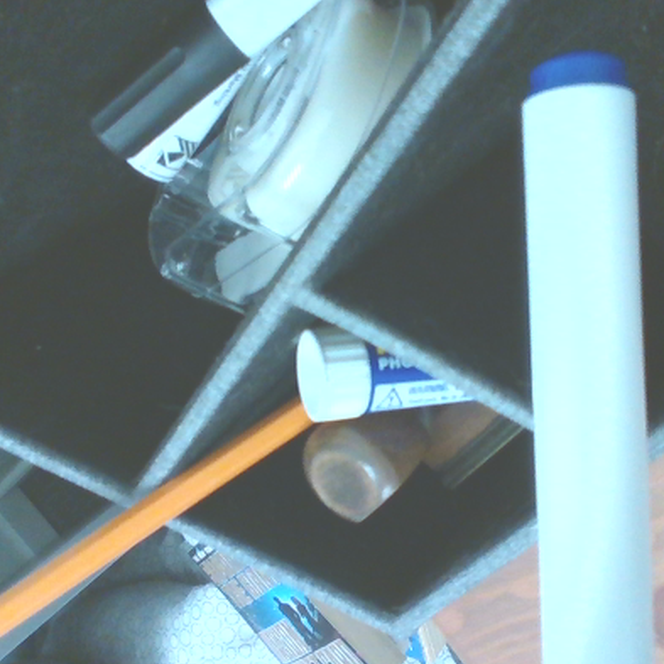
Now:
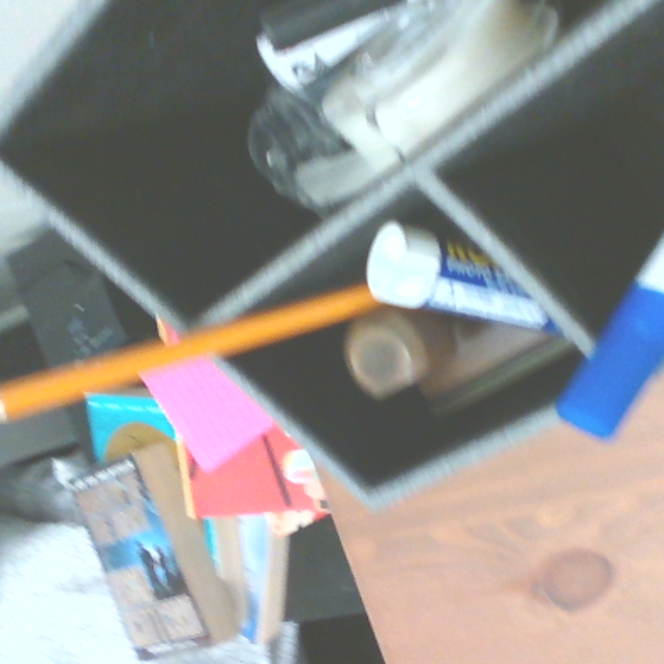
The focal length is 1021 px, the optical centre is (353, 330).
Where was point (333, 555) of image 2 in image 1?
hidden
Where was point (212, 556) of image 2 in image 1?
hidden
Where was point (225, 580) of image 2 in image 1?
hidden
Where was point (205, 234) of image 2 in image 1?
[125, 367]
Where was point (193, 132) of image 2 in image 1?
[89, 254]
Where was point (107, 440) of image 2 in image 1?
hidden
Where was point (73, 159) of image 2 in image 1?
out of view
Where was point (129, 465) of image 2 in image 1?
hidden
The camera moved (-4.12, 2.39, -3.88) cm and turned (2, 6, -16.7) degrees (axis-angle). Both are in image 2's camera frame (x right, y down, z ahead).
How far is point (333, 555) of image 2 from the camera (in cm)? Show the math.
In image 1: hidden, so can't triangulate
Depth ~ 78.0 cm
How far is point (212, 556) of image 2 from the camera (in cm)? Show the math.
In image 1: hidden, so can't triangulate
Depth ~ 80.2 cm
